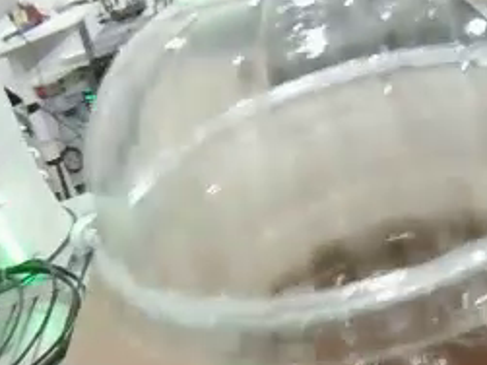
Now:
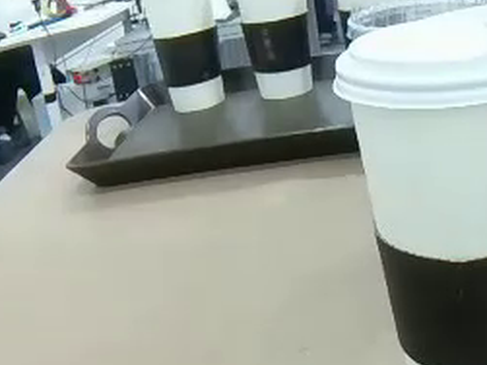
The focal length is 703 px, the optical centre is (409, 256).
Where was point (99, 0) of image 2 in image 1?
[67, 4]
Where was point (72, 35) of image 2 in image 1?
[46, 42]
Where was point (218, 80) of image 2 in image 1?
hidden
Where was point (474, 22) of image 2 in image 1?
out of view
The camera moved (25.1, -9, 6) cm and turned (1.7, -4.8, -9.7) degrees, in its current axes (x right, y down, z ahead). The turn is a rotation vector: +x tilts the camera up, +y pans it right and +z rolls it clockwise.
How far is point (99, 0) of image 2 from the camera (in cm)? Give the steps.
Same point in image 1: (67, 4)
Lens distortion: too large to triangulate
Depth ≈ 229.7 cm
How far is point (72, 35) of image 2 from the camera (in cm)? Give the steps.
Same point in image 1: (46, 42)
Lens distortion: too large to triangulate
Depth ≈ 224.0 cm
